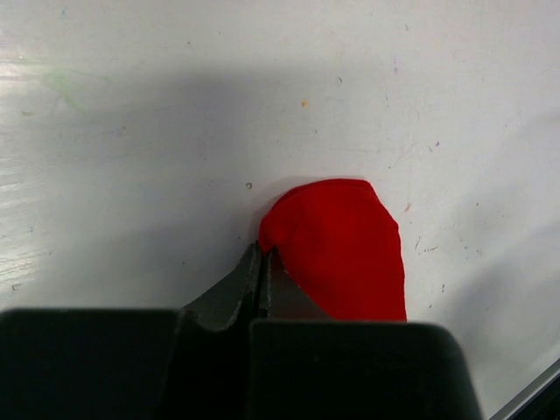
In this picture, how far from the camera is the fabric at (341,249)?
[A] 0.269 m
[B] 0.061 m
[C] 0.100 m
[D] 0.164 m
D
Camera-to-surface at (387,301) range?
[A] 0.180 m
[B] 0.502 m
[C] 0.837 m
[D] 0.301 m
A
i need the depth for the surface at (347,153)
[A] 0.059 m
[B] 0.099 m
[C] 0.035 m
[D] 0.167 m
D
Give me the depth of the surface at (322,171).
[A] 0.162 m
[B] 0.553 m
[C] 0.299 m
A
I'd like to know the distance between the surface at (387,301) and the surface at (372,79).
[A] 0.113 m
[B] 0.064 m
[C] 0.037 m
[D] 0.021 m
A
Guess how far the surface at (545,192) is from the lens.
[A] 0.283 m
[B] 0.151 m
A
